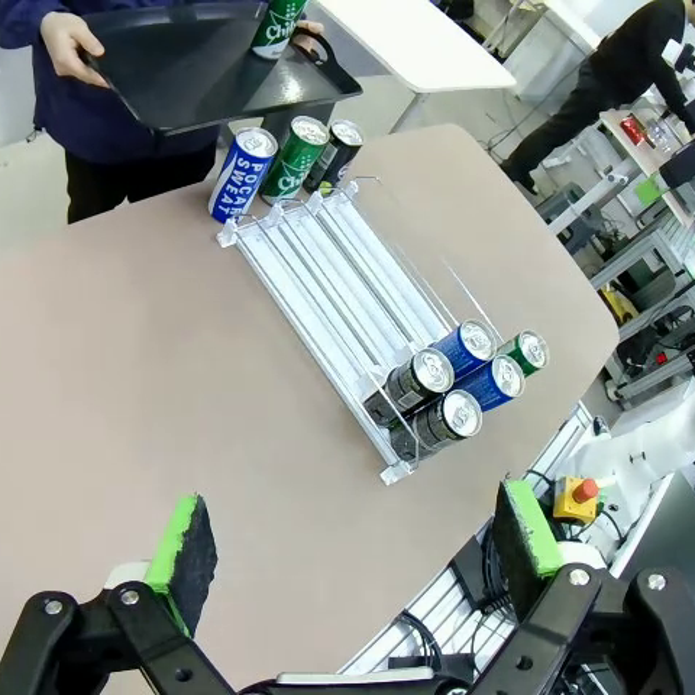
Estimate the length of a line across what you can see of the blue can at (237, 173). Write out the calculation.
Actual size ≈ 5.0 cm
Endpoints: (223, 168), (261, 183)
Size in the image = √((261 - 223)² + (183 - 168)²) = 41 px
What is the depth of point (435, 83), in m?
1.145
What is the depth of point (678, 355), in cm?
205.7
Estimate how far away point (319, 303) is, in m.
0.673
